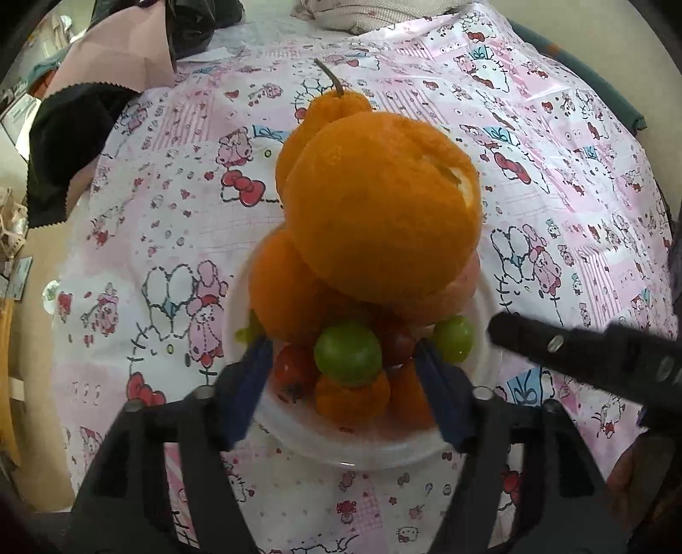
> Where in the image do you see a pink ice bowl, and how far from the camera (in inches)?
pink ice bowl not visible
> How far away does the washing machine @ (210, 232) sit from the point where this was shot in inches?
not found
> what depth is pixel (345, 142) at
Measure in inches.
about 3.0 inches
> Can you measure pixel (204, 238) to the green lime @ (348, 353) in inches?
about 6.4 inches
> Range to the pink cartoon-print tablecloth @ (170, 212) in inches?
about 8.2 inches
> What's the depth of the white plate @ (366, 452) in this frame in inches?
about 5.1 inches
